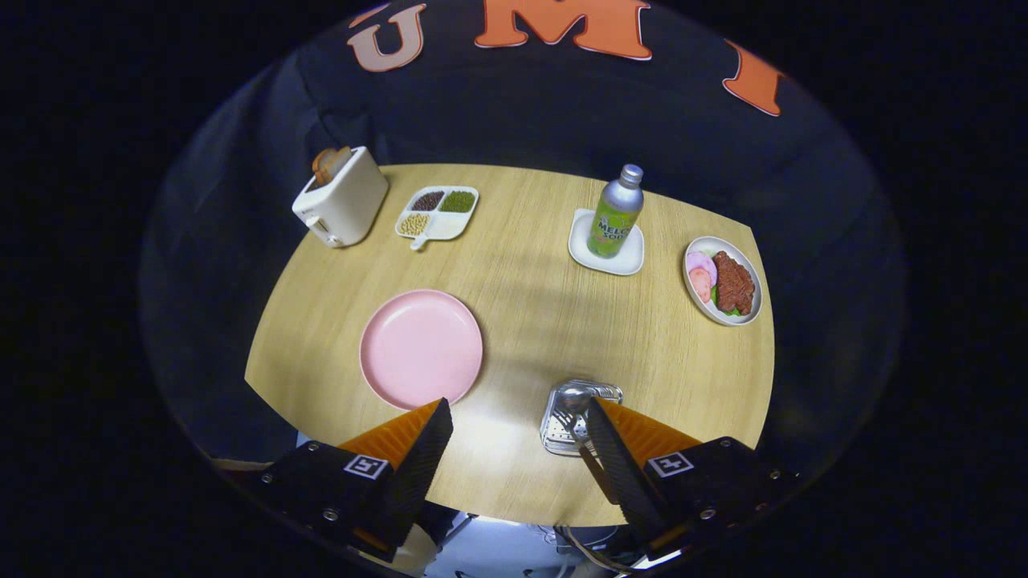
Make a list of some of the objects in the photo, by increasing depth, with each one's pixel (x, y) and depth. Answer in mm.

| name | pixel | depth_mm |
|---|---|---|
| green bottle | [621, 201] | 291 |
| bread slice | [328, 162] | 329 |
| brown meat patty | [735, 285] | 350 |
| pink plate | [422, 347] | 367 |
| white toaster | [341, 212] | 379 |
| white divided dish | [710, 246] | 414 |
| white divided dish | [630, 260] | 415 |
| white divided dish | [442, 225] | 457 |

